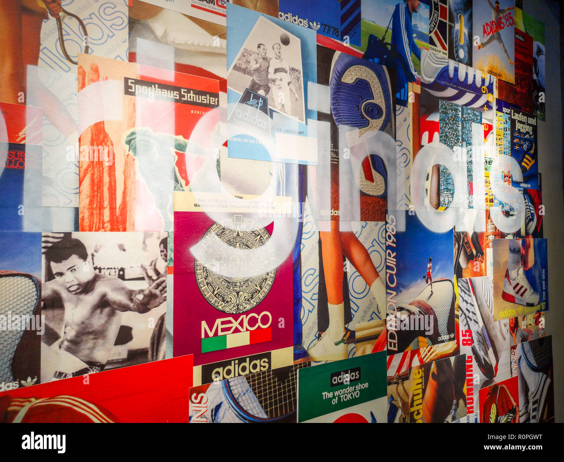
Which has the larger distance to the camera, the spot at pixel (24, 241) or the spot at pixel (404, 308)? spot at pixel (404, 308)
Estimate the distance from the camera to the muhammad ali boxing photograph @ (102, 302). Use meters. Number only. 1.29
depth of the spot at pixel (214, 371)
Use meters. Number only. 1.45
Work out how far the spot at pixel (302, 319) is from the camera's viewpoint. Use meters. Number only. 1.60
Give an estimate of the distance between the spot at pixel (214, 371) and the muhammad ali boxing photograph @ (102, 302). Use meters. Number only. 0.43
